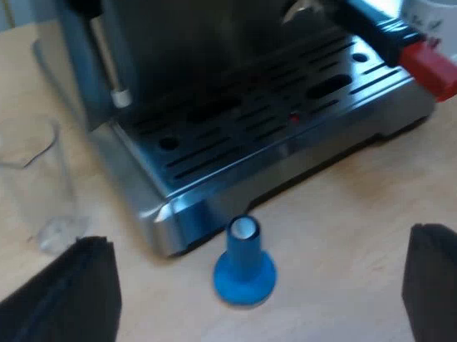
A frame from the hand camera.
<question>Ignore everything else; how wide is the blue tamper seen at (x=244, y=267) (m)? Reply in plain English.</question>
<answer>The blue tamper seen at (x=244, y=267) is roughly 0.044 m across.</answer>
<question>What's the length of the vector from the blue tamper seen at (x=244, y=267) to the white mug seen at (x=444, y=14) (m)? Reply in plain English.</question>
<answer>The 3D distance between the blue tamper seen at (x=244, y=267) and the white mug seen at (x=444, y=14) comes to 0.346 m.</answer>
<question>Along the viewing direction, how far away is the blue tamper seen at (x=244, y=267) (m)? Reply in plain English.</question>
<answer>Seen from the camera, the blue tamper seen at (x=244, y=267) lies at a depth of 0.367 m.</answer>
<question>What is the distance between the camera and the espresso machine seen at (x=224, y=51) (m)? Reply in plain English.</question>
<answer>The distance between the lens and the espresso machine seen at (x=224, y=51) is 0.491 m.</answer>
